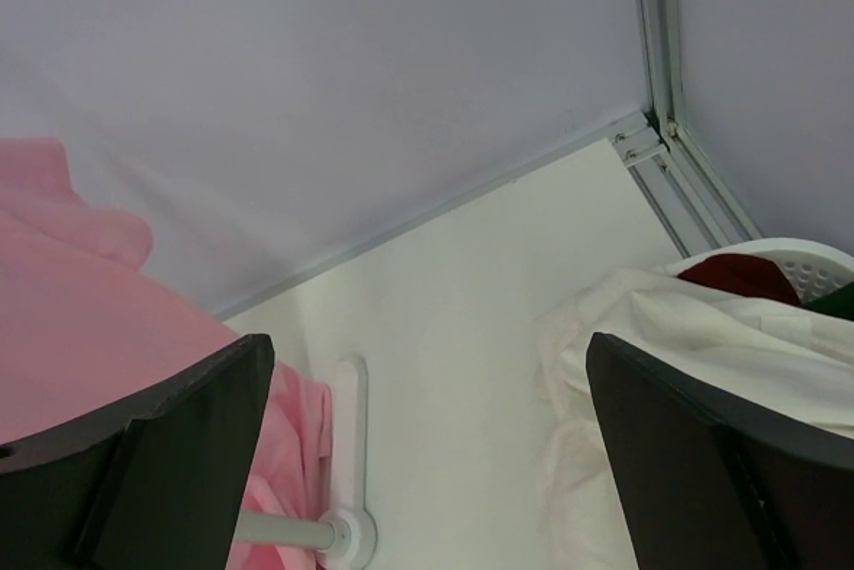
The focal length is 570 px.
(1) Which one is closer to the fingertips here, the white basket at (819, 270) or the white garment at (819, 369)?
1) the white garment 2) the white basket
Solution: 1
